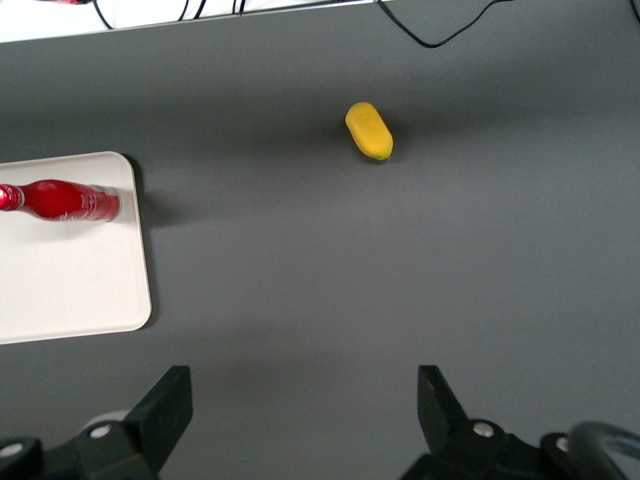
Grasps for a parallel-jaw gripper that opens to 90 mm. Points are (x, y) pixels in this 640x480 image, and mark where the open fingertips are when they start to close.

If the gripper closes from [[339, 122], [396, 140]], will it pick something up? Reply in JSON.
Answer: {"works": true}

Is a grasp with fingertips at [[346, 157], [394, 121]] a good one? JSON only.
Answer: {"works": true}

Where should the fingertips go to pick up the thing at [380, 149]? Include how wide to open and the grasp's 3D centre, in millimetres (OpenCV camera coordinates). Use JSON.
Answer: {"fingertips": [[348, 147], [386, 122]], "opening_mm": 65, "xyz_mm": [61, -149, 546]}

